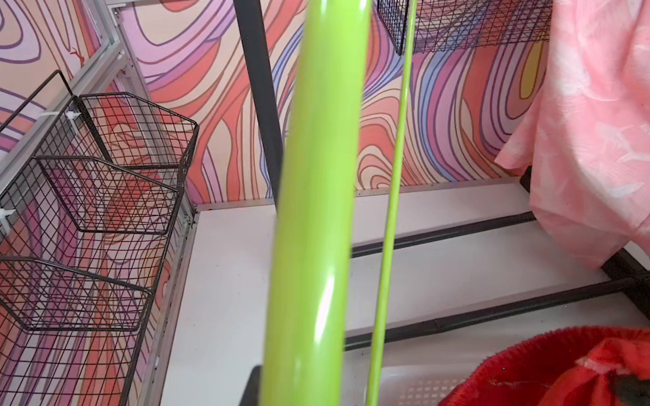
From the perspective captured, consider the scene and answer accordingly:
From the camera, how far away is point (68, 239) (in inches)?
16.20

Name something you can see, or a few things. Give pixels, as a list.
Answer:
- bare green hanger [311, 212]

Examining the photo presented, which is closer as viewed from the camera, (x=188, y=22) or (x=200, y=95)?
(x=188, y=22)

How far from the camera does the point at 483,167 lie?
85.7 centimetres

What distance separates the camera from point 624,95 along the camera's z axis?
17.03 inches

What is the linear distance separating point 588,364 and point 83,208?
1.827 feet

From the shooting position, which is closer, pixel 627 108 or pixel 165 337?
pixel 627 108

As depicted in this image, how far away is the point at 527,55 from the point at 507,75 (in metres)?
0.043

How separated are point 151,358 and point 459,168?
0.752 meters

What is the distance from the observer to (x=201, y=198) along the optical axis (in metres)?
0.811

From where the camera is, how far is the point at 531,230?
0.740 meters

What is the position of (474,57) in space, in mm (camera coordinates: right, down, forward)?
(273, -257, 682)

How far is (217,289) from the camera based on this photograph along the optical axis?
65.5cm

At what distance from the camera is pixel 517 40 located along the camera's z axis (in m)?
0.668

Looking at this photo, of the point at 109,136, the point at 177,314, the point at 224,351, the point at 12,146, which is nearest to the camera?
the point at 12,146

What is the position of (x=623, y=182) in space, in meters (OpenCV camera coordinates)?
(0.327, -0.023, 0.431)

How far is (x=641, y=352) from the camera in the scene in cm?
25.2

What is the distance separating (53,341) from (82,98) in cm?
28.6
